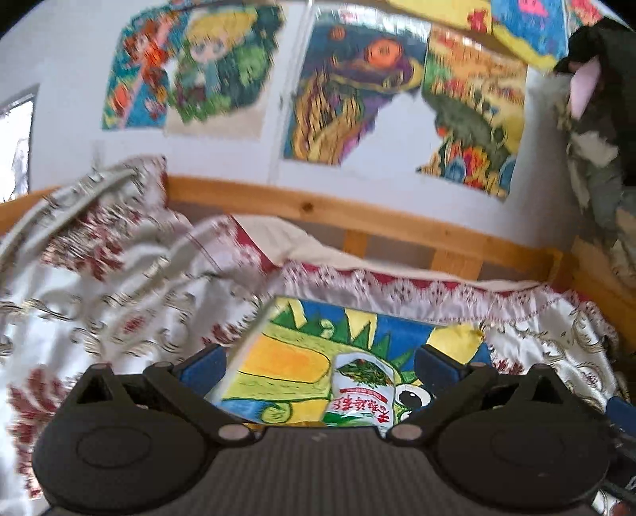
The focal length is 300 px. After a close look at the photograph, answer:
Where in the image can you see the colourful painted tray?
(286, 361)

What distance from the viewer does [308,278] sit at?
53.5cm

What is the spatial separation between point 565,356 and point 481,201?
38.9cm

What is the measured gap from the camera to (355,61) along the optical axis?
0.51 metres

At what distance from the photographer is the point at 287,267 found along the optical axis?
54.6 cm

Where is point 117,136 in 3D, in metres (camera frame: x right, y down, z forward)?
(-0.556, -0.380, 0.594)

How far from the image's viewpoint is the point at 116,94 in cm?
54.9

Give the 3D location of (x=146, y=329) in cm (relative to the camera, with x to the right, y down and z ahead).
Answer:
(-23.1, 7.1, 33.6)

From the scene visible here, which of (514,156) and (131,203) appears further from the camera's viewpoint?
(514,156)

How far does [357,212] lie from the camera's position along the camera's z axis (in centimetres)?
56.8

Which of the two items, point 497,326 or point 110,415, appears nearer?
point 110,415

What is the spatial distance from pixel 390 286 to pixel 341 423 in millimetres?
265

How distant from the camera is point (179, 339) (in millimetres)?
352

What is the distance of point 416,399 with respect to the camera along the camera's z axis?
13.91 inches

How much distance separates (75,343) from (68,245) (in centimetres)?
15.5

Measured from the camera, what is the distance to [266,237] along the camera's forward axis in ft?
1.78

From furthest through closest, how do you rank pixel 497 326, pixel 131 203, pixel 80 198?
pixel 497 326 > pixel 131 203 > pixel 80 198

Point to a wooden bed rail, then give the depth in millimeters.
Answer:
[358, 222], 575 millimeters

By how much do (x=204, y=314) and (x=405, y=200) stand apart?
466mm
